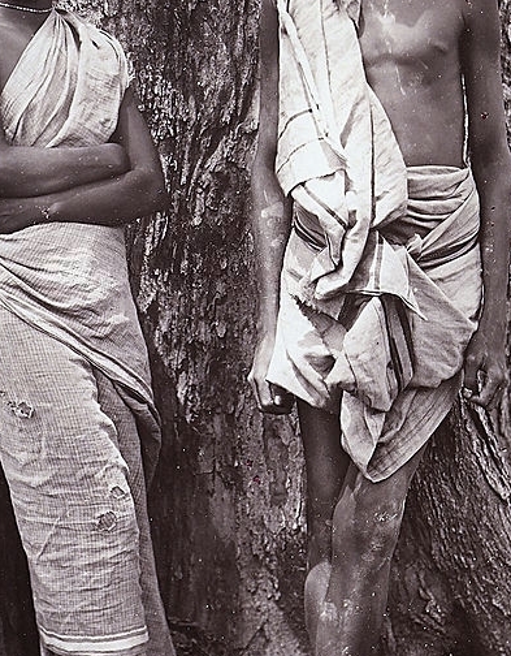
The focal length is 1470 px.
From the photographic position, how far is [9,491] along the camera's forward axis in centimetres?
367

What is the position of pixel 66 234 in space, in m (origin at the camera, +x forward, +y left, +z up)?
(3.53, 0.46, 0.22)

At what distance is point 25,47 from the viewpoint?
3498 millimetres

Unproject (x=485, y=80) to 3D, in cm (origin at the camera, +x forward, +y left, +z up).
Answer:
(353, -55, 59)

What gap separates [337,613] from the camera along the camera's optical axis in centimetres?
357

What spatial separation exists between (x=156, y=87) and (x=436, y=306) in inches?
35.1

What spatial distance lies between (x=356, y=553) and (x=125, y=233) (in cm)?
98

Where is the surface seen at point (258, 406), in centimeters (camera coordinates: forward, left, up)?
(382, -1, -20)

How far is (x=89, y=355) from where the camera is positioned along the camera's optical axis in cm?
355

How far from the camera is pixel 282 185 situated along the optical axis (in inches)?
139

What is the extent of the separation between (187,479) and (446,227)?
3.18ft

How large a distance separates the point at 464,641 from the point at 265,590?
523 millimetres

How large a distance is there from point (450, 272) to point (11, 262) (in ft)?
3.45

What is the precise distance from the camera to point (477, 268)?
11.8ft

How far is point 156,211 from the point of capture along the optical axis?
3.70 metres

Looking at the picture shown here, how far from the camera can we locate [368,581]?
3563 mm

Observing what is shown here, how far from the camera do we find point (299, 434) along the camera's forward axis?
376cm

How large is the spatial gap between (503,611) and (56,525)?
1.15 metres
